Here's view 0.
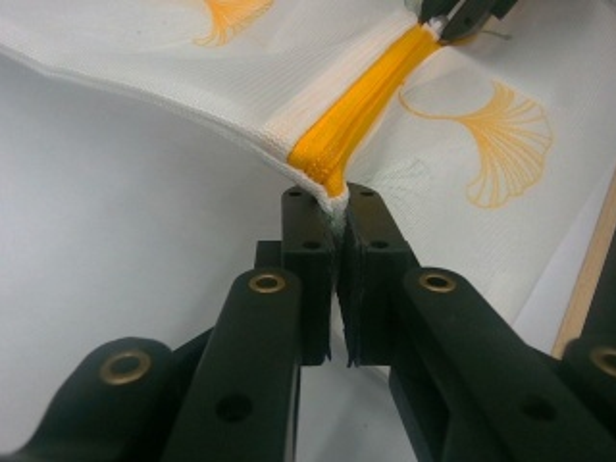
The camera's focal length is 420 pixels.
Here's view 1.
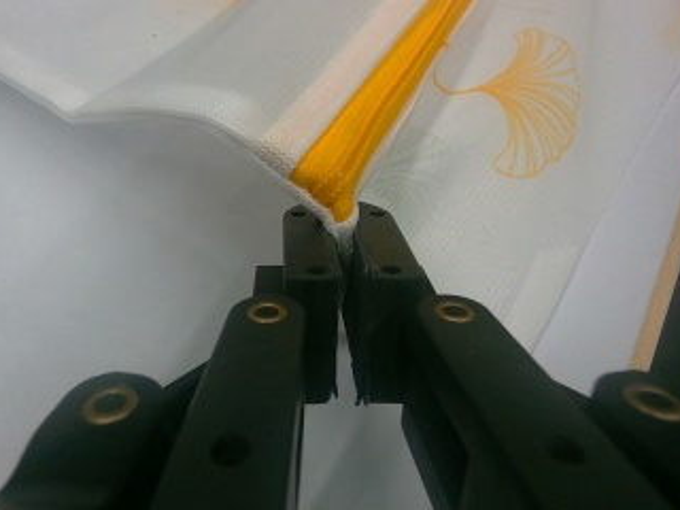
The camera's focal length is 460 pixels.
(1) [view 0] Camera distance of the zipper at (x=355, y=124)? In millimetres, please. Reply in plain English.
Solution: It's about 124 millimetres away.
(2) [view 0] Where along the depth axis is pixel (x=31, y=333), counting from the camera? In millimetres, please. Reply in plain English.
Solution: Depth: 110 millimetres.
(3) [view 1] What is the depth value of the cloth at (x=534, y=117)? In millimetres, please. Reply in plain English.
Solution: 171 millimetres.
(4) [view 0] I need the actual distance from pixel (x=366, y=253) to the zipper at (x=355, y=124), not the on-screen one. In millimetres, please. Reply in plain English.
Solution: Looks like 56 millimetres.
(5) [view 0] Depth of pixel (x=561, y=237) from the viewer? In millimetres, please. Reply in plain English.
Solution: Maybe 157 millimetres.
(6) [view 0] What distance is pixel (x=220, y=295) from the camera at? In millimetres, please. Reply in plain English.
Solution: The camera is 123 millimetres from pixel (x=220, y=295).
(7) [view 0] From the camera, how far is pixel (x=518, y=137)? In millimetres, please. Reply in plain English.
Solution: The depth is 172 millimetres.
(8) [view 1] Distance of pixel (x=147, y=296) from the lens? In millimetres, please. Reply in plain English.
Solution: Close to 117 millimetres.
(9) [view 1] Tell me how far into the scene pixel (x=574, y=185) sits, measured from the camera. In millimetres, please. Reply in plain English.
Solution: Estimated at 162 millimetres.
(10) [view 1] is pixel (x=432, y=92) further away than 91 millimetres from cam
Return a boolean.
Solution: true
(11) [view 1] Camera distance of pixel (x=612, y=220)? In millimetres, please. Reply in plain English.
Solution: 159 millimetres, roughly.
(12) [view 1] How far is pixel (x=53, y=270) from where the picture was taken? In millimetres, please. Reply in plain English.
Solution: The depth is 115 millimetres.
